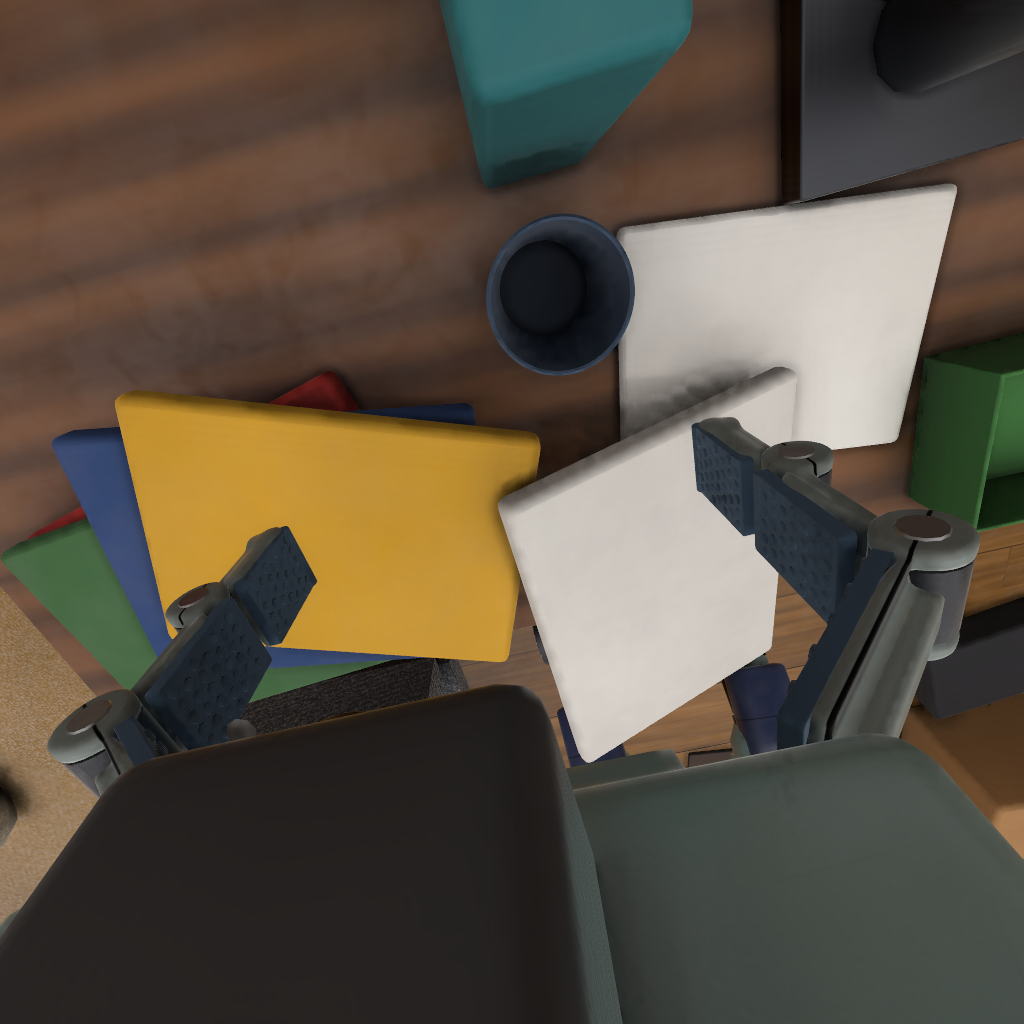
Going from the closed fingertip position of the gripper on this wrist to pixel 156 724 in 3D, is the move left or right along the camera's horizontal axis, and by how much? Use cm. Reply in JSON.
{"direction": "left", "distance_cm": 7.3}

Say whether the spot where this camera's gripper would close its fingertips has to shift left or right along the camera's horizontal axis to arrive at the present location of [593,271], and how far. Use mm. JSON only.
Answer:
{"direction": "right", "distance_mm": 53}

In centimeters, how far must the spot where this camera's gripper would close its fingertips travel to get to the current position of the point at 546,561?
11.7

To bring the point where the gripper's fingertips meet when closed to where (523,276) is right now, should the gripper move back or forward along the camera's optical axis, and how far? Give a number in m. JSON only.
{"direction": "forward", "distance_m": 0.132}

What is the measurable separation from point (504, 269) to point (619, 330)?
0.345 feet

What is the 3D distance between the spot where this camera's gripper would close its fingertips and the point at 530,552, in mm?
106

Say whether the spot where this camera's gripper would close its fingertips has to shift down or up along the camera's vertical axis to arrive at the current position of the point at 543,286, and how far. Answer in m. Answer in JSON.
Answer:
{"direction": "up", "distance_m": 0.137}

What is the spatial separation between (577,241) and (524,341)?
0.058m

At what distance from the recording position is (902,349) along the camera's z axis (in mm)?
330

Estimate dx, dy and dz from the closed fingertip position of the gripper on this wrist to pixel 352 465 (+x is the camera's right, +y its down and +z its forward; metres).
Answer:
(-0.079, -0.023, 0.097)

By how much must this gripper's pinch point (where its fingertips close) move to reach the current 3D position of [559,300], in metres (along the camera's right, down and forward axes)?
(0.036, -0.130, 0.139)

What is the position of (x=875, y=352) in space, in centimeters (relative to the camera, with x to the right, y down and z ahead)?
(24.0, -10.5, 33.0)

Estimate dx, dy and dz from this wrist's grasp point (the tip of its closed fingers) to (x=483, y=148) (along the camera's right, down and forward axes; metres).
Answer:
(-0.004, -0.136, 0.017)

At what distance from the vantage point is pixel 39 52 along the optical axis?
0.258 meters

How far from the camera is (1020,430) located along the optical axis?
0.364 meters

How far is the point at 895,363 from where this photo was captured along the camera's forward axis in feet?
1.096

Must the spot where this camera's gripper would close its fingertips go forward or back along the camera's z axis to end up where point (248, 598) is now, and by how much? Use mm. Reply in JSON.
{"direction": "back", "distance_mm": 28}

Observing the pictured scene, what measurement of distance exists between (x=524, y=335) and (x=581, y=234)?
7.4 centimetres

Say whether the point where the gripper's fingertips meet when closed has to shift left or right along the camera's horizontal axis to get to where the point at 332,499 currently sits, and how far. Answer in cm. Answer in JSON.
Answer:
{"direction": "left", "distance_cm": 9.3}

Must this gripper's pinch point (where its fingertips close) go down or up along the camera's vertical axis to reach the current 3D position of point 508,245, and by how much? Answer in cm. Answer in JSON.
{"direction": "up", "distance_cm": 11.4}
